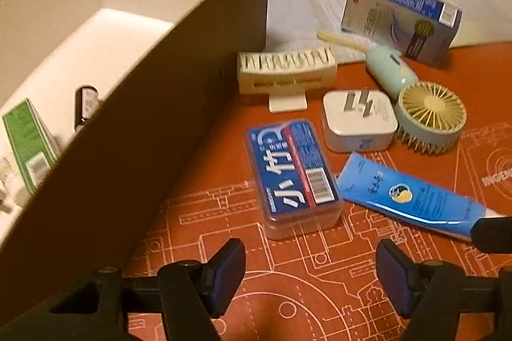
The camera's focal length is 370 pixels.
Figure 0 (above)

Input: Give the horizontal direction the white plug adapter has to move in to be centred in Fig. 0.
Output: left
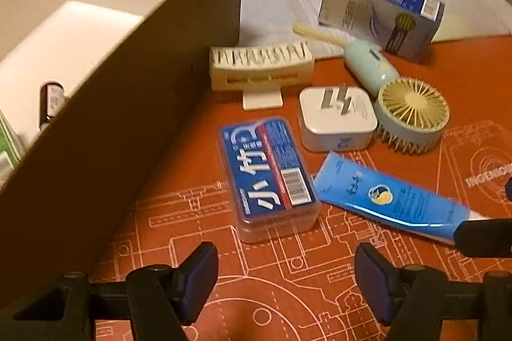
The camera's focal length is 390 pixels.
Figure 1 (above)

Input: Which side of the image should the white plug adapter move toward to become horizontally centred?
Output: left
